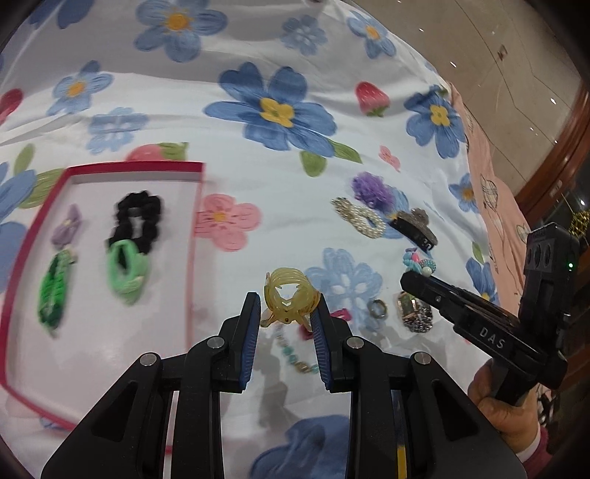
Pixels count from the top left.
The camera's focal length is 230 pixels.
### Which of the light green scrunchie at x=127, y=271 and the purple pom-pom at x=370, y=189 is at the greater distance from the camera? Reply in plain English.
Ranking the light green scrunchie at x=127, y=271 and the purple pom-pom at x=370, y=189 by depth, the farther comes out as the purple pom-pom.

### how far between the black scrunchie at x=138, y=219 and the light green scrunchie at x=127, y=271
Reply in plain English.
Straight-line distance, the black scrunchie at x=138, y=219 to the light green scrunchie at x=127, y=271: 0.062 m.

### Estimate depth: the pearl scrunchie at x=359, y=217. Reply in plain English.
The pearl scrunchie at x=359, y=217 appears at a camera distance of 0.321 m.

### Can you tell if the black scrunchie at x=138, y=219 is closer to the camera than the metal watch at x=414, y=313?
yes

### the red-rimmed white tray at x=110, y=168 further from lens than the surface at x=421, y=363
yes

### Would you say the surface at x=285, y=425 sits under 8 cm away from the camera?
no

